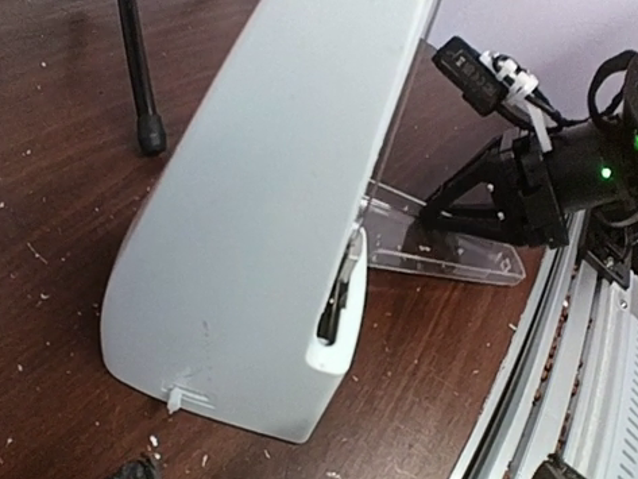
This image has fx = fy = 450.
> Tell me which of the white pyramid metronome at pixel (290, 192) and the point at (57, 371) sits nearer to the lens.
The white pyramid metronome at pixel (290, 192), I think.
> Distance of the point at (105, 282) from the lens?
Its depth is about 0.216 m.
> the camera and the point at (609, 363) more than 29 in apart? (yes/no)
No.
